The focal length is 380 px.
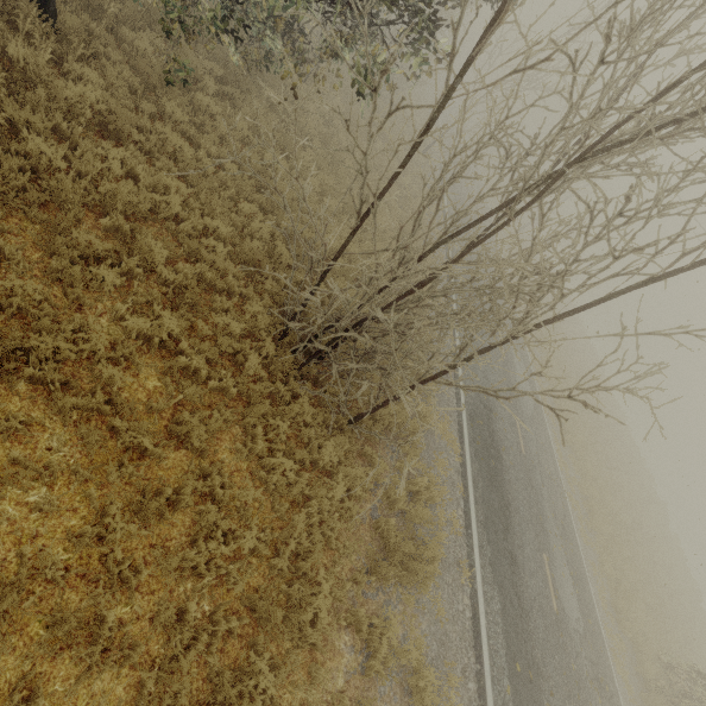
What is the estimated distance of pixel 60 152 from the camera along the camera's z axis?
6.10 m

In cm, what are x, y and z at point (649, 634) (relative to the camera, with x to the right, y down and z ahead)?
(1180, 1120, 1491)

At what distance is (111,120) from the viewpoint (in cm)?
730

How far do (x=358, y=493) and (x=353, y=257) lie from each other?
7.35 metres

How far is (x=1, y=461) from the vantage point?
4.31 metres

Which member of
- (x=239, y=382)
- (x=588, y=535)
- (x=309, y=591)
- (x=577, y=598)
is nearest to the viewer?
(x=309, y=591)

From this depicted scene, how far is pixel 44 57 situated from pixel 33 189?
2.78m

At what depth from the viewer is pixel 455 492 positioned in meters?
10.1

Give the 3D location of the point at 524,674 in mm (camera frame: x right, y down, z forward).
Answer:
(3851, 7221, 8399)

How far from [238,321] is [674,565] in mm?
28968

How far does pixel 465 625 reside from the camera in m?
8.08

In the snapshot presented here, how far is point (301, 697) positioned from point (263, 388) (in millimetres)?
4643

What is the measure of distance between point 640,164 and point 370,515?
7.15 m

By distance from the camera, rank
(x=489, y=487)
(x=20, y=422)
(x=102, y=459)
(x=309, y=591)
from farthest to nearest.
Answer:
(x=489, y=487)
(x=309, y=591)
(x=102, y=459)
(x=20, y=422)

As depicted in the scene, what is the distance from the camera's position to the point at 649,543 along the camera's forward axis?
20.9 meters

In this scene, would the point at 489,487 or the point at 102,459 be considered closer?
the point at 102,459

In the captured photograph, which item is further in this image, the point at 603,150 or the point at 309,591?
the point at 309,591

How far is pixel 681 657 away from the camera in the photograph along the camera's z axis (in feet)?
54.2

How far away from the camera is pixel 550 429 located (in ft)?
60.9

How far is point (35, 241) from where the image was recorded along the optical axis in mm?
5518
